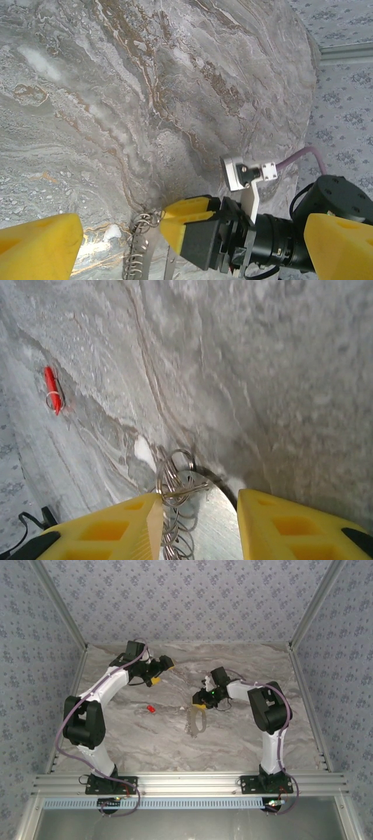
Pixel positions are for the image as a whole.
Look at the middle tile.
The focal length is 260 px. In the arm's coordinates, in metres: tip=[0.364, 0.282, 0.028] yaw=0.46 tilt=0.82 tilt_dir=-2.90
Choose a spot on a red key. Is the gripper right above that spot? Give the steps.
Red key: pixel (51, 389)
Where the gripper would land: (221, 489)
Error right in the picture: about -0.195 m
Error up in the picture: about 0.013 m
Picture right, in the arm's axes = (cos(yaw), sin(yaw)) = (cos(0.46), sin(0.46)) = (0.896, 0.444)
Picture up, in the arm's axes = (-sin(yaw), cos(yaw)) = (-0.444, 0.896)
Move = error right * picture right + error up * picture up = -0.195 * (0.896, 0.444) + 0.013 * (-0.444, 0.896) = (-0.180, -0.075) m
Target = tip + move = (0.364, 0.282) + (-0.180, -0.075) = (0.184, 0.207) m
Distance to move = sqrt((-0.180)^2 + (-0.075)^2) = 0.195 m
Lined up (within 0.02 m)? 0.195 >= 0.02, so no
